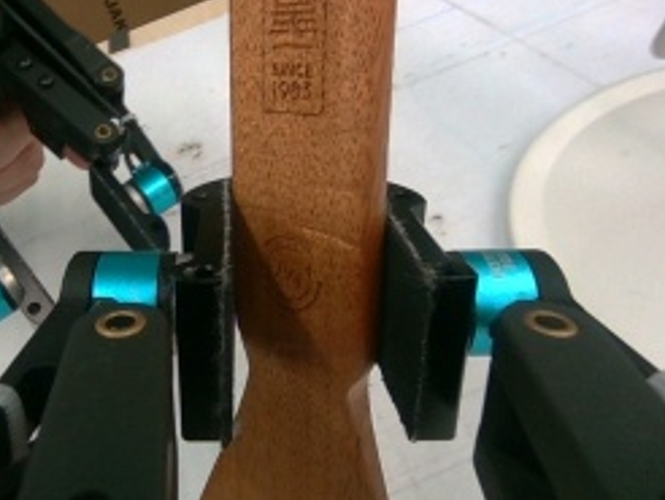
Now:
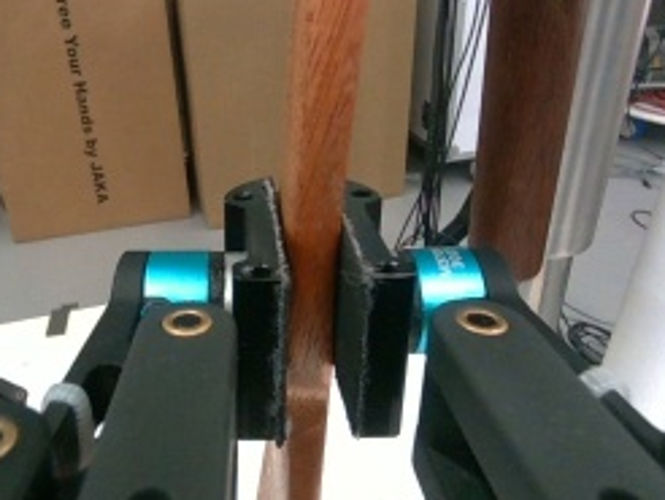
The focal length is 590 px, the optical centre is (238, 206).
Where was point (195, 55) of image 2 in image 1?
out of view
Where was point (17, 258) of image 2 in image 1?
hidden
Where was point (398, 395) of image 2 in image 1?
on the gripper
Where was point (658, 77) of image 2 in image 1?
out of view
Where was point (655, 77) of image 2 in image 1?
out of view
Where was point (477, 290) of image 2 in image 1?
on the gripper
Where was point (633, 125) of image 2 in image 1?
out of view
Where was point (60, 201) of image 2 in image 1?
hidden
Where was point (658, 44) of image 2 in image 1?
out of view
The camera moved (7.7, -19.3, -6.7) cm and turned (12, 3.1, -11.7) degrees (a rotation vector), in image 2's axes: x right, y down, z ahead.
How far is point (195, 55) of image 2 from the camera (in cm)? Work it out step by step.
In image 1: out of view, so can't triangulate
Depth ≈ 182.0 cm
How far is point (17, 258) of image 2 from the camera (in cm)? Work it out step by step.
In image 1: hidden, so can't triangulate
Depth ≈ 198.7 cm
